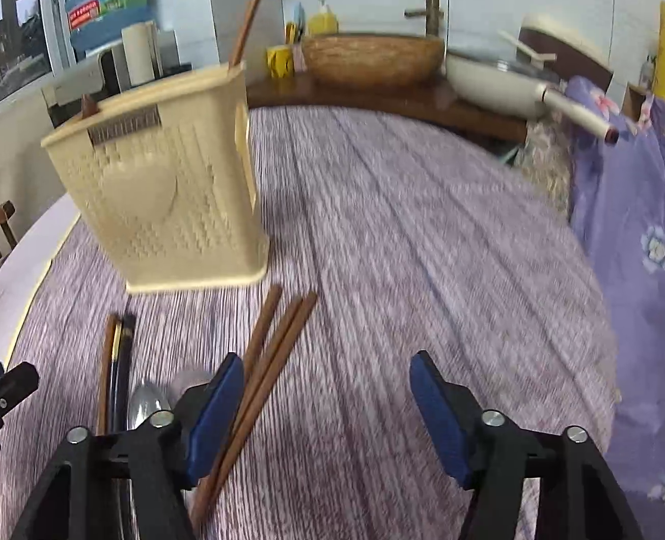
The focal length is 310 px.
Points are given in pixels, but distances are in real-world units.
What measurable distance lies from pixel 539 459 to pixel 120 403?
0.732ft

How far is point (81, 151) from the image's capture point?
135 millimetres

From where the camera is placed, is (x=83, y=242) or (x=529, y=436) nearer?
(x=529, y=436)

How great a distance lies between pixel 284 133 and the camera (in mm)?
451

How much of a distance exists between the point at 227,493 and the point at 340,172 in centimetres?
32.8

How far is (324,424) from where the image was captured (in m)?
0.159

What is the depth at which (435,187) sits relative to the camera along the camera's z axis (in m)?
0.326

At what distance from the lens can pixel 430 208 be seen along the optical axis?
0.297 meters

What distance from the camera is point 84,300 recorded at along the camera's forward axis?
22.6cm

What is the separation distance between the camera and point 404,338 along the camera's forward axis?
7.74 inches

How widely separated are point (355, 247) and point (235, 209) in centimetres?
10.9

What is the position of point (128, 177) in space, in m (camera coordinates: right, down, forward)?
(-0.124, -0.057, 0.155)

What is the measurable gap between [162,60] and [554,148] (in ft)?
3.360

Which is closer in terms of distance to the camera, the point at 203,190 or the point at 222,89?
the point at 222,89

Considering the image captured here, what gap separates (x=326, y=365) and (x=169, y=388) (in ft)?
0.342

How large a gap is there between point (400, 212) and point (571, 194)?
1.621 ft

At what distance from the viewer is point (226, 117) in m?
0.145

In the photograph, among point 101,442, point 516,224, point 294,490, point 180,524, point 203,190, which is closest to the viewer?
point 180,524

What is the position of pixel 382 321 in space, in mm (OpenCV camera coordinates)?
(33, 34, 207)

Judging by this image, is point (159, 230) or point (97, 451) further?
point (159, 230)

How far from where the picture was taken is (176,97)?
12.7 cm

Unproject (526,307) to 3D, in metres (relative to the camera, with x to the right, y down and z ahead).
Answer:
(0.150, 0.028, 0.207)

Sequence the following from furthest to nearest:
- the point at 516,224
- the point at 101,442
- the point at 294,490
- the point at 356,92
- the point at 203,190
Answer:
1. the point at 356,92
2. the point at 516,224
3. the point at 203,190
4. the point at 294,490
5. the point at 101,442
